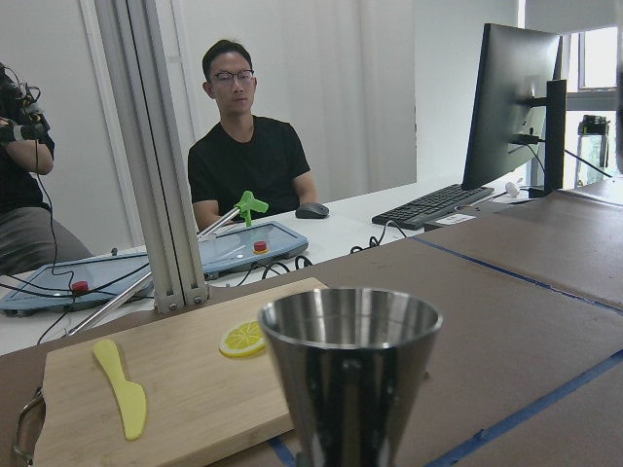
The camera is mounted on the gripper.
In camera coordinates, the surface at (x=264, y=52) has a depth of 2.568m.
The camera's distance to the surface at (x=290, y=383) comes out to 0.125m.
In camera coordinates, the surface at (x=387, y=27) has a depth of 2.297m.
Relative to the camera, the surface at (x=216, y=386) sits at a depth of 0.407m.
